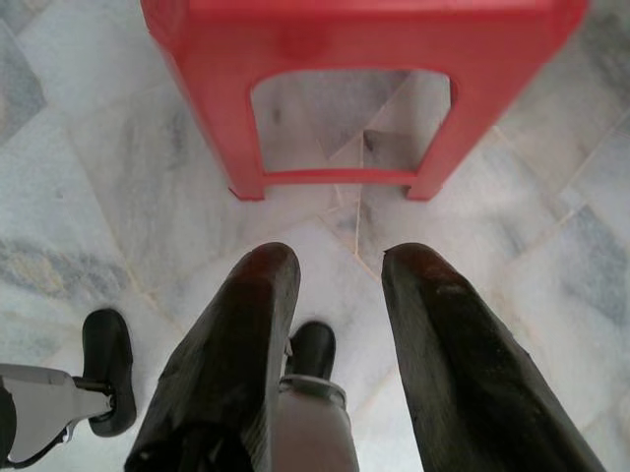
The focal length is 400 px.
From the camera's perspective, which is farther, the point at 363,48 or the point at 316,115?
the point at 316,115

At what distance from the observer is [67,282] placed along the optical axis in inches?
25.70

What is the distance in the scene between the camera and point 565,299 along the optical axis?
0.635m

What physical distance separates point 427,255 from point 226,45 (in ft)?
0.626

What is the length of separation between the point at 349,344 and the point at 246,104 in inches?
17.60

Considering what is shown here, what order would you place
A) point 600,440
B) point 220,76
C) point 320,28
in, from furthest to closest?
point 600,440 > point 220,76 > point 320,28

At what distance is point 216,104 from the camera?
0.990ft

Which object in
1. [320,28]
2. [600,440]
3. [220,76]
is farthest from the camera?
[600,440]

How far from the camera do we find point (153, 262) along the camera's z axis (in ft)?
2.132

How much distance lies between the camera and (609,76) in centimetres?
65.2

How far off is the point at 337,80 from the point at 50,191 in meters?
0.518

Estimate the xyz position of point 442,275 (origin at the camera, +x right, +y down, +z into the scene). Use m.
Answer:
(0.026, 0.008, 0.076)

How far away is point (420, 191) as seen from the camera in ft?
1.922

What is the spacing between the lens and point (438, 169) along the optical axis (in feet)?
1.598

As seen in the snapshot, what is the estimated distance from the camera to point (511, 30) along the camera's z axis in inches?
8.45

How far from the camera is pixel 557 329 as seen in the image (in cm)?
63.2

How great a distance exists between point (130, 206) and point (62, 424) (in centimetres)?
33.9

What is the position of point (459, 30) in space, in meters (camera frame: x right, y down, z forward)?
(0.083, -0.113, 0.215)

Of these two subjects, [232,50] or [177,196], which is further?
[177,196]

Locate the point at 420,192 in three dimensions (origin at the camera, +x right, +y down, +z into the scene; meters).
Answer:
(0.169, -0.065, 0.592)

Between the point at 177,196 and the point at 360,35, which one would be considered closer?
the point at 360,35

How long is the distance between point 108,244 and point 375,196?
44.9cm

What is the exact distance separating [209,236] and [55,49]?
16.74 inches
